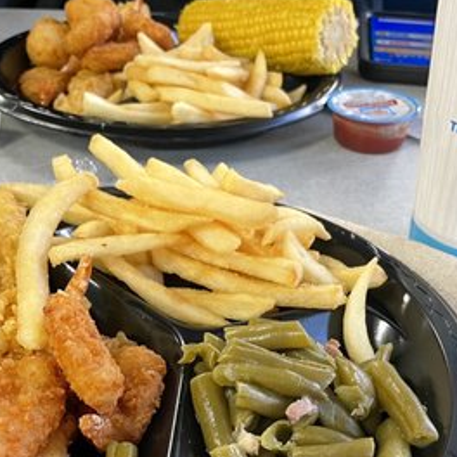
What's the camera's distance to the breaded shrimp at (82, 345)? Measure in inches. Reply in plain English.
The range from the camera to the breaded shrimp at (82, 345) is 15 in.
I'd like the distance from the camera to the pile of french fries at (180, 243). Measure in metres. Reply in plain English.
In camera coordinates, the pile of french fries at (180, 243) has a depth of 0.46 m.
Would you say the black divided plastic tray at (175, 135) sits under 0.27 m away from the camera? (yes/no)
No
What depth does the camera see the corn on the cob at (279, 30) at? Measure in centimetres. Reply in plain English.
From where the picture was taken, the corn on the cob at (279, 30) is about 67 cm away.
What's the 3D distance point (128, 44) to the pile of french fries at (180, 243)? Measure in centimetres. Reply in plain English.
The segment joining point (128, 44) and the pile of french fries at (180, 243) has a length of 28 cm.
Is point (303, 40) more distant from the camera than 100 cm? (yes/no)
No
